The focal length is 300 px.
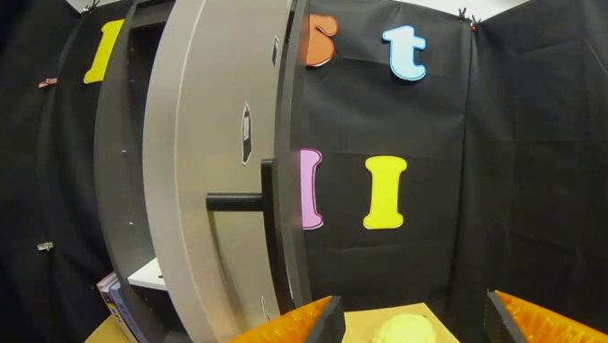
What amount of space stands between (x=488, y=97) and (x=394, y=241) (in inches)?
28.26

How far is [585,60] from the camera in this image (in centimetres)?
43.0

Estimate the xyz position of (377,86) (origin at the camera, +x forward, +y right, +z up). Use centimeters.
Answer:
(98.7, 25.2, 35.1)

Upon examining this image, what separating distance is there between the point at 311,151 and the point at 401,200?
389 mm

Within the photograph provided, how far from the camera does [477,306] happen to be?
85.5cm

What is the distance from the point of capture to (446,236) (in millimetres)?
1030

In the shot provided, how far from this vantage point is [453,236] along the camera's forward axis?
103.0 cm

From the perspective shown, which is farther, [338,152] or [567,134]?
[338,152]

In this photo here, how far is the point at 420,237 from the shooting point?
1.03 metres

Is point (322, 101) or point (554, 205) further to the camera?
point (322, 101)

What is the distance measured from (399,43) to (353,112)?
0.37m

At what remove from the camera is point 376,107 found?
99.3 centimetres

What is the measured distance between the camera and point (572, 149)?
19.88 inches

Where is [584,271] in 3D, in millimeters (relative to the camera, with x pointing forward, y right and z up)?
(428, 659, -305)

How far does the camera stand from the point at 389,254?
3.415ft

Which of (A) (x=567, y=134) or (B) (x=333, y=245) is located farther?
(B) (x=333, y=245)

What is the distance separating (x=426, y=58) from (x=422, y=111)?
0.25 m
